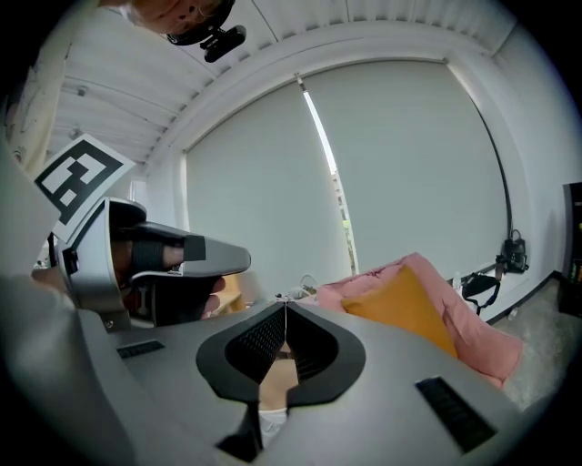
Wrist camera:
Question: Seen from the camera, which is farther off, the surface at (272, 126) or the surface at (406, 272)? Use a full sentence.
Answer: Between the surface at (272, 126) and the surface at (406, 272), the one lying at greater depth is the surface at (272, 126).

Question: Where along the depth axis is the surface at (275, 111), counting from the camera? Use a full sentence.
Answer: The surface at (275, 111) has a depth from the camera of 103.3 cm.

Question: Measure how far the surface at (187, 239) and the surface at (275, 111) are from each other. Use a full sentence.
Answer: In the real scene, the surface at (187, 239) and the surface at (275, 111) are separated by 148.2 cm, point to point.

Question: 20 cm — is the surface at (187, 239) closer than that to the camera? Reply YES or NO.
Answer: YES

Question: please estimate depth for the surface at (271, 130)
Use a full sentence.
Answer: Relative to the camera, the surface at (271, 130) sits at a depth of 106.3 cm.

Question: please estimate depth for the surface at (336, 173)
Use a full sentence.
Answer: The surface at (336, 173) appears at a camera distance of 94.7 cm.

Question: How far do you reckon the surface at (406, 272) is from the surface at (272, 126)? Use a full sentence.
Answer: Measured point to point, the surface at (406, 272) and the surface at (272, 126) are 144.4 cm apart.

